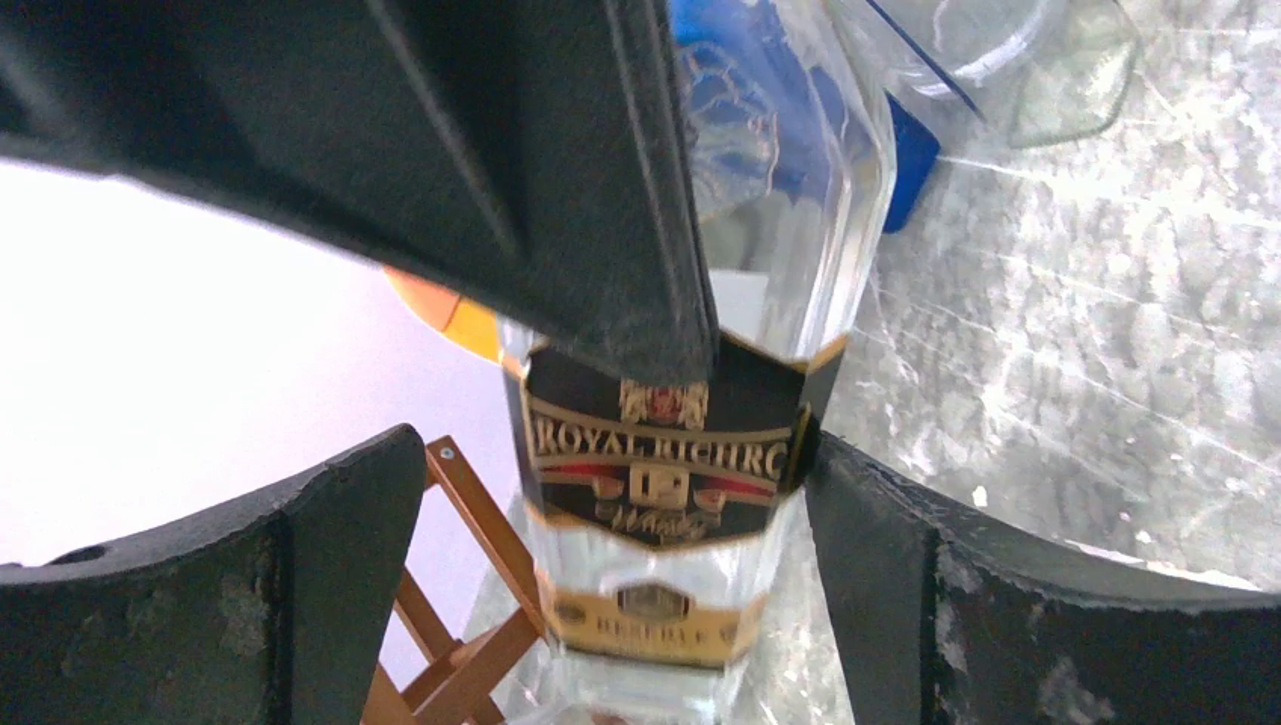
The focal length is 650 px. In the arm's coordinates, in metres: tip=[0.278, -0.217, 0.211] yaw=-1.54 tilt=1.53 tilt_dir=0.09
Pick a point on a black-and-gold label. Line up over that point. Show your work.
Black-and-gold label: pixel (665, 453)
Where the gripper would land: (612, 442)
Gap right in the image ~ 0.019 m
Gap up in the image ~ -0.011 m
Image right, in the arm's axes = (cos(yaw), sin(yaw)) = (cos(-1.54), sin(-1.54)) = (0.031, -1.000)
Image up, in the arm's axes = (-sin(yaw), cos(yaw)) = (1.000, 0.031)
Move = gap right * image right + gap up * image up = 0.019 * (0.031, -1.000) + (-0.011) * (1.000, 0.031) = (-0.010, -0.019) m
Goal = tip + move = (0.278, -0.217) + (-0.010, -0.019) = (0.268, -0.236) m
Length of the move = sqrt((-0.010)**2 + (-0.019)**2) = 0.021 m
Lined up before moving (within 0.02 m)? 0.021 >= 0.02, so no
